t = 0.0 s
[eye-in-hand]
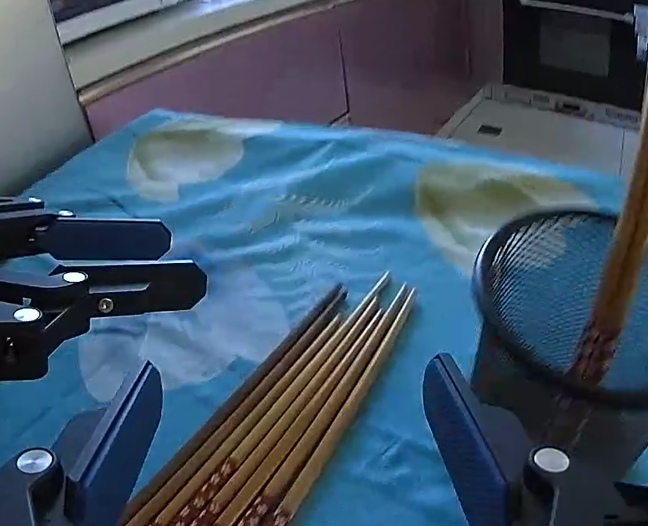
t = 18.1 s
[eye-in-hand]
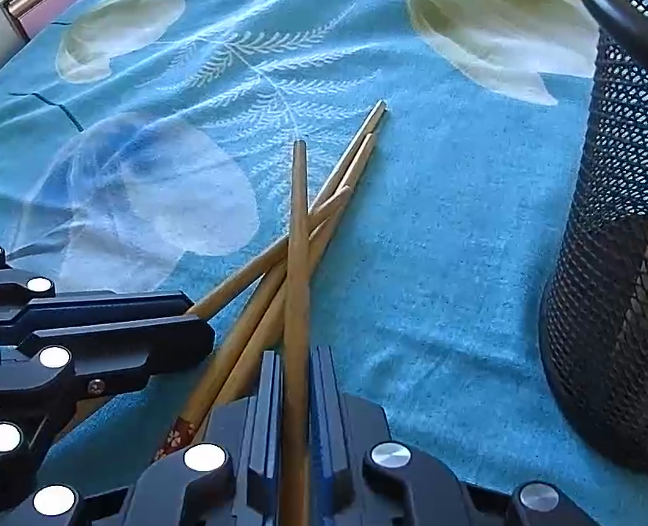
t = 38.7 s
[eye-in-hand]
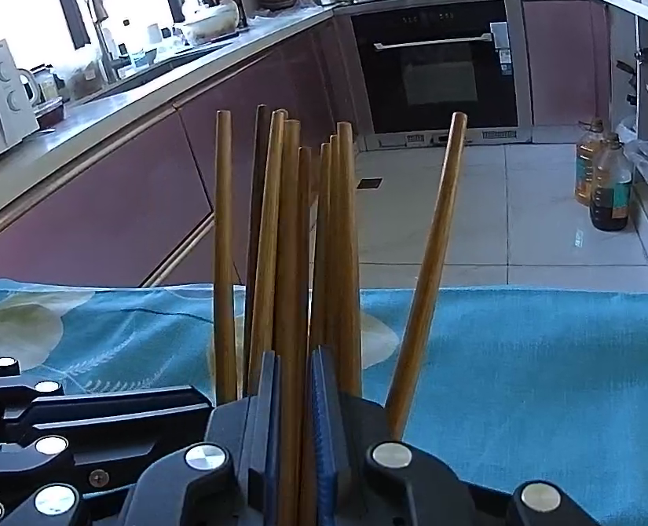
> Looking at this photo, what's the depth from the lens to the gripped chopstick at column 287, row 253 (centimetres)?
14.2
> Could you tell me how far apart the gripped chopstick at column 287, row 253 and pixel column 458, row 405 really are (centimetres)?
17.2
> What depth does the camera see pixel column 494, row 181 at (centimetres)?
196.6
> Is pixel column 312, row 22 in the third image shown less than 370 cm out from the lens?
yes
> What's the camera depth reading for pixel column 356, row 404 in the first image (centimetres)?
22.4
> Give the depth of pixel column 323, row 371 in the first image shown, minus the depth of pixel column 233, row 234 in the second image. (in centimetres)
6.6
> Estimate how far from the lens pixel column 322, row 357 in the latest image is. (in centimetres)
11.5
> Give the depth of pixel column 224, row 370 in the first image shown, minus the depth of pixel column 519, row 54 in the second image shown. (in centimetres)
5.1
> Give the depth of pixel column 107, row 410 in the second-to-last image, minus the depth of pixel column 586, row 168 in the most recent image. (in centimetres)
-144.5
